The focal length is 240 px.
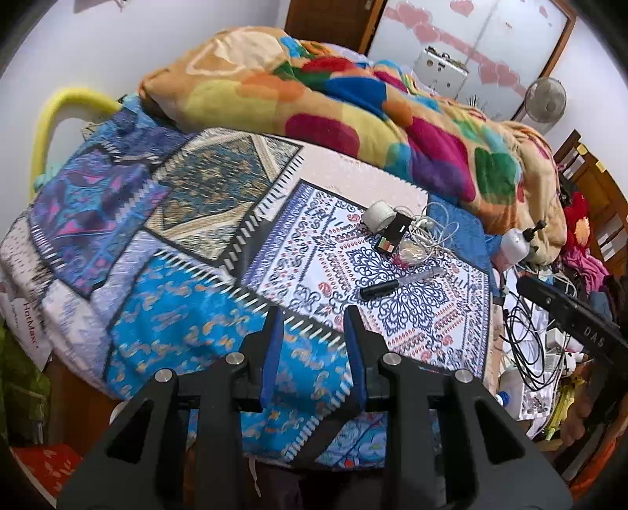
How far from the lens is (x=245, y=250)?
0.258 m

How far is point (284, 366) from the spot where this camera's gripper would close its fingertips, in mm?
109

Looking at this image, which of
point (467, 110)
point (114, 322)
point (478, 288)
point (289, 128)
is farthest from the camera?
point (467, 110)

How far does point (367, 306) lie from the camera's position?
0.254 metres

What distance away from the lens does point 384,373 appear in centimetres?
7.1

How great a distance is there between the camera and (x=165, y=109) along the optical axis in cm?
40.5

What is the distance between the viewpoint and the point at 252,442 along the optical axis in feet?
0.705

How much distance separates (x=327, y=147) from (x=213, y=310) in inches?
13.39

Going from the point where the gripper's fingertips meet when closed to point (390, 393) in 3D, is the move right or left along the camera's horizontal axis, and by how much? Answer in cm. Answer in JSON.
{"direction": "right", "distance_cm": 2.4}

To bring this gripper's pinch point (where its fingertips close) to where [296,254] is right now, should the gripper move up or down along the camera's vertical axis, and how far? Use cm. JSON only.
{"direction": "up", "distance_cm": 3.4}

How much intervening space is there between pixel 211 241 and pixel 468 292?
34.7 centimetres

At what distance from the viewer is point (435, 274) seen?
0.293 metres

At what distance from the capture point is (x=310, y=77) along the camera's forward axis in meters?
0.473

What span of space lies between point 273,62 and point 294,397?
2.121 feet

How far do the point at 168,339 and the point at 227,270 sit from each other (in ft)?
0.320

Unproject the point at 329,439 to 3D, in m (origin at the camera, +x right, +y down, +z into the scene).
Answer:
(0.018, 0.224, 0.225)

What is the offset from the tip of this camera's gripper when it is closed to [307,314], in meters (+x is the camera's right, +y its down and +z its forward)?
(-0.007, 0.026, 0.107)

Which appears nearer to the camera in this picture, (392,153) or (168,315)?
(168,315)

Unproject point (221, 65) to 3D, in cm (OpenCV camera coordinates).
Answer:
(-21.7, -43.8, 40.4)

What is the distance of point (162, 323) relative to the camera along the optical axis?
0.659 ft

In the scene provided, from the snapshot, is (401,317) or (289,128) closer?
(401,317)

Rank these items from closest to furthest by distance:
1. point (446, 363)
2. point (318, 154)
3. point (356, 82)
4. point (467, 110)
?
point (446, 363), point (318, 154), point (356, 82), point (467, 110)

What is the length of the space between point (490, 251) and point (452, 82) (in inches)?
60.14

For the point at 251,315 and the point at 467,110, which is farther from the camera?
the point at 467,110

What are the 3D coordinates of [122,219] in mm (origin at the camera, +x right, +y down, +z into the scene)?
(-256, -45, 243)

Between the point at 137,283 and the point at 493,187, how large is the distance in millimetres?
637

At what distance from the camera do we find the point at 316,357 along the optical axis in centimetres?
21.8
